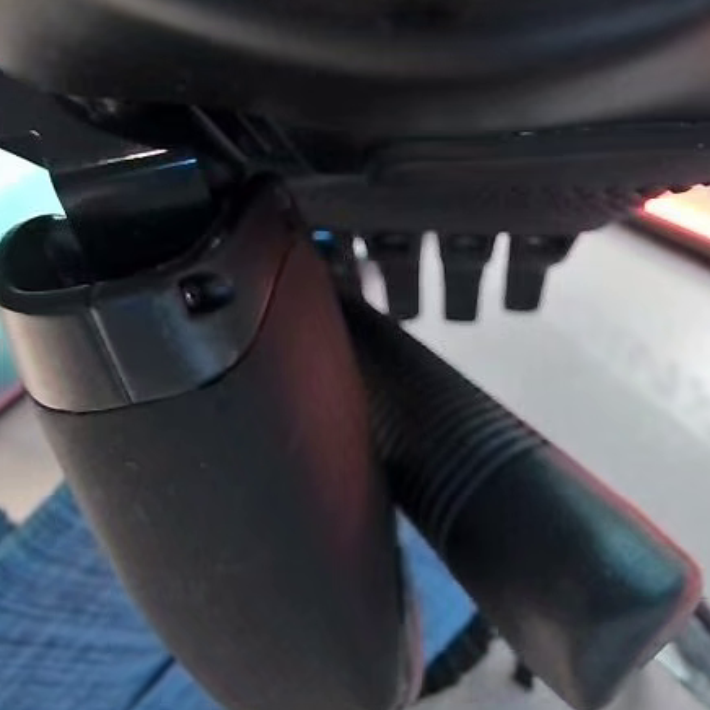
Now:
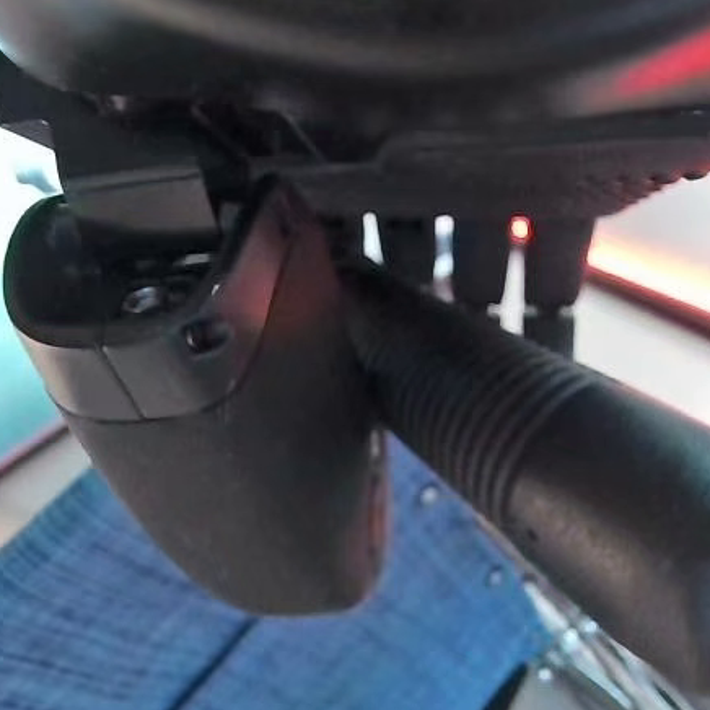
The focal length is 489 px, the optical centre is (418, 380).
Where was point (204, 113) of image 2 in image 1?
on the gripper
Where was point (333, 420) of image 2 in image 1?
moved
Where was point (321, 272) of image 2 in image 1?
on the gripper
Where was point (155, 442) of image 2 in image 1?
on the gripper
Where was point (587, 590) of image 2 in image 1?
on the gripper
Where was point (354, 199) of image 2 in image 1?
on the gripper
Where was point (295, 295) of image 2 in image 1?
on the gripper
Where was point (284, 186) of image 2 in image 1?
on the gripper
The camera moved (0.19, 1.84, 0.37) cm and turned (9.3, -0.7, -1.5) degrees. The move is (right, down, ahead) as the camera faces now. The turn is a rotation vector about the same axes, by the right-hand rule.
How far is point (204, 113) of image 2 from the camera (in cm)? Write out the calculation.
Match in image 1: it moves with the camera, so can't triangulate
Estimated depth ≈ 5.5 cm
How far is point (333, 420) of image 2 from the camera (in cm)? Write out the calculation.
Match in image 1: it moved, so can't triangulate
Estimated depth ≈ 7.4 cm
